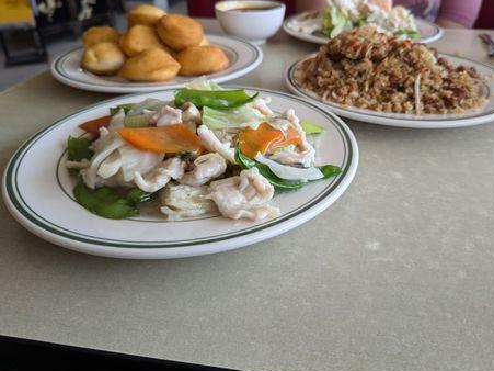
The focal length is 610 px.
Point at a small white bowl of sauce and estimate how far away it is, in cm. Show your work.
Position in the image: (250, 18)
Edges: (216, 15), (283, 20)
Size in pixels = √((283 - 216)² + (20 - 15)²) = 67 px
True size ≈ 10.0 cm
Depth = focal length · true size / size in pixels = 610 · 10.0 / 67 = 91.0 cm
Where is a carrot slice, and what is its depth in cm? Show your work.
Position in the image: (163, 138)
Edges: (117, 132), (199, 142)
Size in pixels = √((199 - 117)² + (142 - 132)²) = 83 px
True size ≈ 6.9 cm
Depth = focal length · true size / size in pixels = 610 · 6.9 / 83 = 50.7 cm
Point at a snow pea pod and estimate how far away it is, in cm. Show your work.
Position in the image: (213, 98)
Edges: (174, 97), (254, 98)
Size in pixels = √((254 - 174)² + (98 - 97)²) = 80 px
True size ≈ 7.5 cm
Depth = focal length · true size / size in pixels = 610 · 7.5 / 80 = 57.2 cm
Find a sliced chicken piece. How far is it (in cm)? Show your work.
Position in the image: (243, 197)
Edges: (209, 191), (278, 209)
Size in pixels = √((278 - 209)² + (209 - 191)²) = 71 px
True size ≈ 5.5 cm
Depth = focal length · true size / size in pixels = 610 · 5.5 / 71 = 47.3 cm
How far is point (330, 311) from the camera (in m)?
0.441
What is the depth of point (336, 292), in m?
0.455
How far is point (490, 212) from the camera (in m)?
0.530
